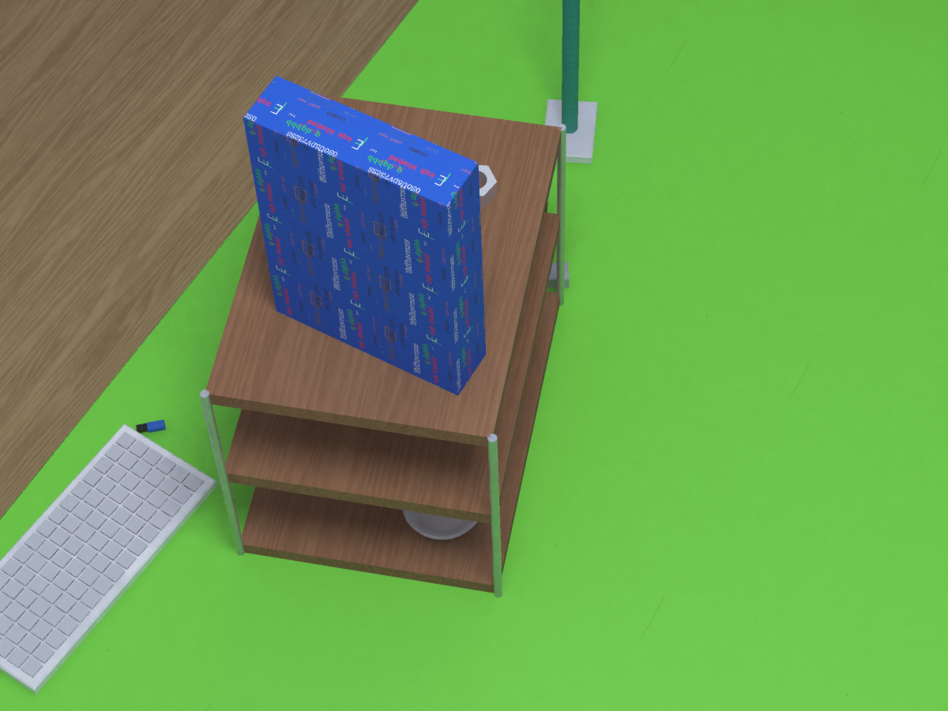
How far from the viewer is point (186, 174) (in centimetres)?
363.2

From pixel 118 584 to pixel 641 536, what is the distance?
55.7cm

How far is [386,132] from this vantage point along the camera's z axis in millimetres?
2006

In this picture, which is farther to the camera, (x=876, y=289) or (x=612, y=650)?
(x=876, y=289)

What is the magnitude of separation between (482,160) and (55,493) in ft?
1.979

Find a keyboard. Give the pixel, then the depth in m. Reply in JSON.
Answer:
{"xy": [90, 551], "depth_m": 2.470}

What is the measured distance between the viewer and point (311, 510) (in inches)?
97.98

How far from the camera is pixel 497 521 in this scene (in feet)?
7.574

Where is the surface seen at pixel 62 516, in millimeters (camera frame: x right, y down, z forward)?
(-442, 173, 2494)

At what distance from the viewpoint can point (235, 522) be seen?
2.422m

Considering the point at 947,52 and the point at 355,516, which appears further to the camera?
the point at 947,52

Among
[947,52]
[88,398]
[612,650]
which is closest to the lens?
[612,650]

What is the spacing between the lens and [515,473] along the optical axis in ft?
8.226

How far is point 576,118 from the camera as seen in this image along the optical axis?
2.749 meters

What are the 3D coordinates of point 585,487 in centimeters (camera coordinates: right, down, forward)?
(12.1, 14.3, 251.6)

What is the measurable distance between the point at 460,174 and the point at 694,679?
68.0cm

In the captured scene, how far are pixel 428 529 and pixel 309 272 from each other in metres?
0.407

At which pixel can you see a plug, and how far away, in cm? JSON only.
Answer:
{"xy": [151, 426], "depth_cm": 256.2}

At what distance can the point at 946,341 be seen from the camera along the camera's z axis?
2.608 m
